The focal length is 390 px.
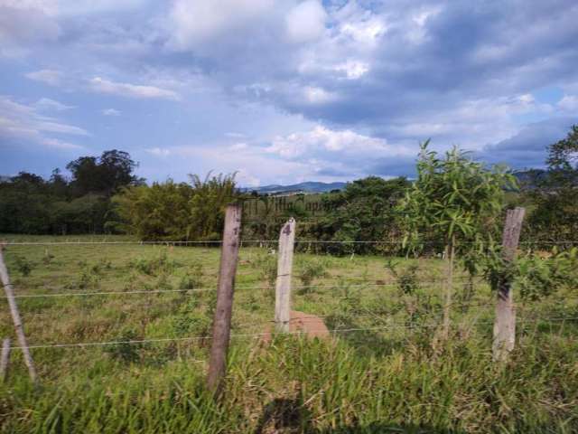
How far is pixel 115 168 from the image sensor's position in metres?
28.4

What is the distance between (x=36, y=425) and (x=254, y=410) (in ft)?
4.20

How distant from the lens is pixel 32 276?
22.9 feet

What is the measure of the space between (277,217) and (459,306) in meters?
9.67

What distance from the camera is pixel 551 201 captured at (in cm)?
916

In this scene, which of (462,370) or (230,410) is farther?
(462,370)

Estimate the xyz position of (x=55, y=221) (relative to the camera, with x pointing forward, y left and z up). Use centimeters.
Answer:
(1738, 1041, -18)

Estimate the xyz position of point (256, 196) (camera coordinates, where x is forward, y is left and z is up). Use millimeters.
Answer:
(14773, 1216, 770)

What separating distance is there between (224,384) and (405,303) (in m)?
1.69

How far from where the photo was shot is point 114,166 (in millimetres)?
28375

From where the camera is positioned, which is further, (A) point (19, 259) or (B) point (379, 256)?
(B) point (379, 256)

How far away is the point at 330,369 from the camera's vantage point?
9.46ft

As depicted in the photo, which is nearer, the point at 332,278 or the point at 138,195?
the point at 332,278

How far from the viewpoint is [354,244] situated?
40.7 feet

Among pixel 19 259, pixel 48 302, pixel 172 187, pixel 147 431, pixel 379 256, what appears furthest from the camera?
pixel 172 187

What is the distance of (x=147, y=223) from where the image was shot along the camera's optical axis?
14062 mm

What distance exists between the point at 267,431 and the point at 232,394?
0.33 m

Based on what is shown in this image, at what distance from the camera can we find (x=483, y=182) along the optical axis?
3074 millimetres

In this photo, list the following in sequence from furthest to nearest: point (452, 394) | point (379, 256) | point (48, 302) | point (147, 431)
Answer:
1. point (379, 256)
2. point (48, 302)
3. point (452, 394)
4. point (147, 431)

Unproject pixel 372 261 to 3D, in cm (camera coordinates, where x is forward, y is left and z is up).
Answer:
(1090, -234, -125)

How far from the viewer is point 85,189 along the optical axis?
26.8 meters

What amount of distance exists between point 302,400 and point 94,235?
679 inches

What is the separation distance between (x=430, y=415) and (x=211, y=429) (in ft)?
4.88
